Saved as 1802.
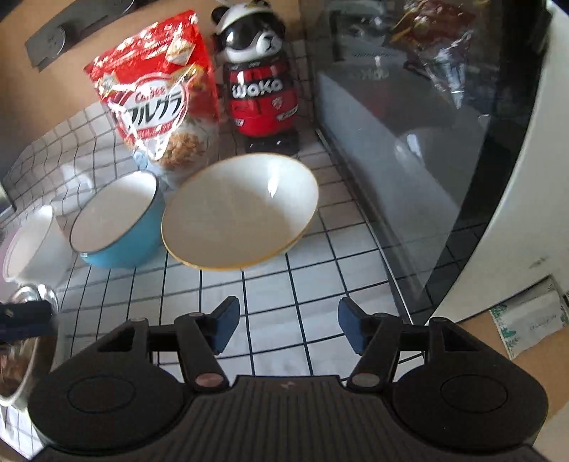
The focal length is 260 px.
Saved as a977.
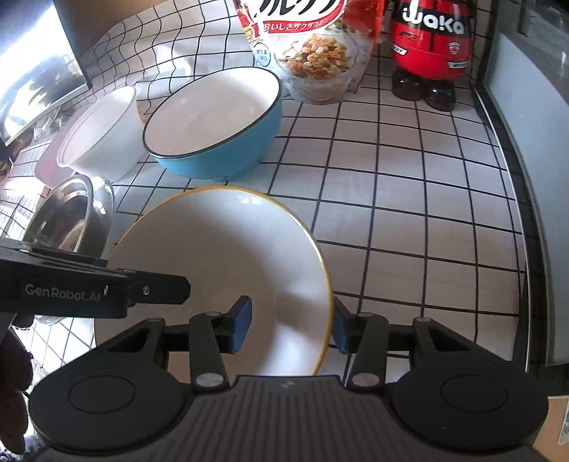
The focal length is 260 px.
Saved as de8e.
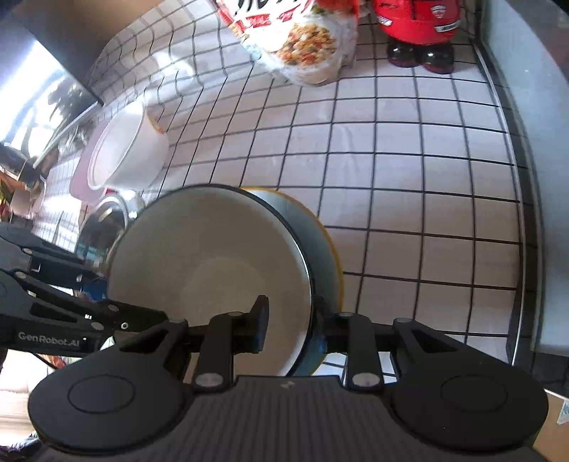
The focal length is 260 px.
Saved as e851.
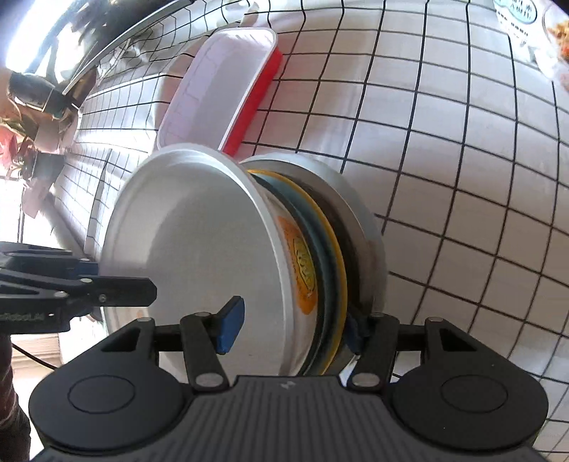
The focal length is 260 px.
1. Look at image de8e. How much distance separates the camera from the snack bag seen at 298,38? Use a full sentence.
The distance from the camera to the snack bag seen at 298,38 comes out to 22.9 cm.
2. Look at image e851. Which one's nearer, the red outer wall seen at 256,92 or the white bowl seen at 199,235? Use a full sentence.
Of the red outer wall seen at 256,92 and the white bowl seen at 199,235, the one in front from the camera's view is the white bowl.
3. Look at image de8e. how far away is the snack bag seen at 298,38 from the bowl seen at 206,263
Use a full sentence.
The distance separating the bowl seen at 206,263 and the snack bag seen at 298,38 is roughly 24.9 cm.
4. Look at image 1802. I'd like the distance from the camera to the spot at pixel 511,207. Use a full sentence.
The spot at pixel 511,207 has a depth from the camera of 8.7 cm.
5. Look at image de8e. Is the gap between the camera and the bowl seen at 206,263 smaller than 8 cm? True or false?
False
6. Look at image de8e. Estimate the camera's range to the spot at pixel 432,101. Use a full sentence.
The estimated depth of the spot at pixel 432,101 from the camera is 22.8 cm.
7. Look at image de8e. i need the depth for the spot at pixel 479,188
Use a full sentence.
As far as I can tell, the spot at pixel 479,188 is 19.1 cm from the camera.
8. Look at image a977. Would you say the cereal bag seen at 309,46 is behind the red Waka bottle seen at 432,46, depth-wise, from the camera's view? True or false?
True
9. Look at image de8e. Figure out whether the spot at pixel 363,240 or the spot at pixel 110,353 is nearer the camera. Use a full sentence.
Between the spot at pixel 363,240 and the spot at pixel 110,353, the nearer to the camera turns out to be the spot at pixel 110,353.
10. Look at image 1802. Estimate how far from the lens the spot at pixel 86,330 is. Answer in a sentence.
The distance from the camera to the spot at pixel 86,330 comes out to 25.1 cm.
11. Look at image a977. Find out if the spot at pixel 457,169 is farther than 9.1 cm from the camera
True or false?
True
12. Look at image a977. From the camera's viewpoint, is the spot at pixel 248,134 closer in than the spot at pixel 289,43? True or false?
True
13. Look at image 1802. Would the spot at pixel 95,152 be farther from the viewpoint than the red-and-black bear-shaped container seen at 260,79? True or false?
True
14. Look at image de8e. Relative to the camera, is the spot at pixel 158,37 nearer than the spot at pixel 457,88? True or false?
False
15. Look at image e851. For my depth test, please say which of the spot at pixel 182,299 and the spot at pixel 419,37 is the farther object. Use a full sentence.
Of the two, the spot at pixel 182,299 and the spot at pixel 419,37, the farther is the spot at pixel 419,37.
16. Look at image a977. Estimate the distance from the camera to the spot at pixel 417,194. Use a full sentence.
Measured from the camera, the spot at pixel 417,194 is 22.1 cm away.
